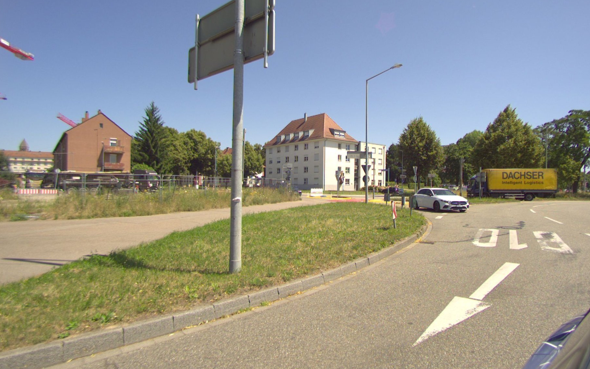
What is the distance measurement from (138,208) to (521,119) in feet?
148

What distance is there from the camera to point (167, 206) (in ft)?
54.1

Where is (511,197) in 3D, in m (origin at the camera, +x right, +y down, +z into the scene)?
(22.57, 1.31, 33.56)

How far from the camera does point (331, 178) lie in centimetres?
7220

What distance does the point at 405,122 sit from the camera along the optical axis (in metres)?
51.1

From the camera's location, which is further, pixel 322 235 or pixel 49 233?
pixel 49 233

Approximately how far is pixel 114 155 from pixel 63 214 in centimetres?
4880

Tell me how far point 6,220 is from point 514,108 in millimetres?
51676

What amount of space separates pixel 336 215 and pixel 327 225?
12.6 ft

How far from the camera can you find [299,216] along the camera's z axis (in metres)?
14.4

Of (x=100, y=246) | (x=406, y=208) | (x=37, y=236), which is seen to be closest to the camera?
(x=100, y=246)

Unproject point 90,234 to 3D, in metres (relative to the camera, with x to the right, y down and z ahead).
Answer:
(-6.30, 1.47, 9.90)

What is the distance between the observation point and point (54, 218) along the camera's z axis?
13.0 meters

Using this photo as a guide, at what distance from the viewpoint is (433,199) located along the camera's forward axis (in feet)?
65.0

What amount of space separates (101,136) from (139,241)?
55885 mm

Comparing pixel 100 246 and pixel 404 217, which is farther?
pixel 404 217

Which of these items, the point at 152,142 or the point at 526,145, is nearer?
the point at 526,145

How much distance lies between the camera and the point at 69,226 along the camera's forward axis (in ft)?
36.7

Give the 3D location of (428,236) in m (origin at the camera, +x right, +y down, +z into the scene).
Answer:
(3.95, 1.48, 9.48)

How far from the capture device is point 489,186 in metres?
33.3

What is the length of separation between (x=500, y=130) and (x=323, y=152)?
37173 mm

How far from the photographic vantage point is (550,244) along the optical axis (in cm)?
805

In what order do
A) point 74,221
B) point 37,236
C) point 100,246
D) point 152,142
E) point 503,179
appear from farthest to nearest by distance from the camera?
1. point 152,142
2. point 503,179
3. point 74,221
4. point 37,236
5. point 100,246
